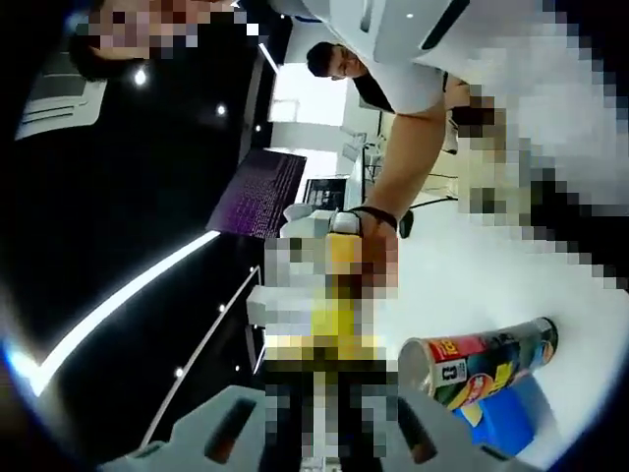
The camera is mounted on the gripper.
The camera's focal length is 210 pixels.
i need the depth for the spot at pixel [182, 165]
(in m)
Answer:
2.14
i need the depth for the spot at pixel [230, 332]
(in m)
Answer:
3.92
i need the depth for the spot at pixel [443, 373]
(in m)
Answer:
0.08
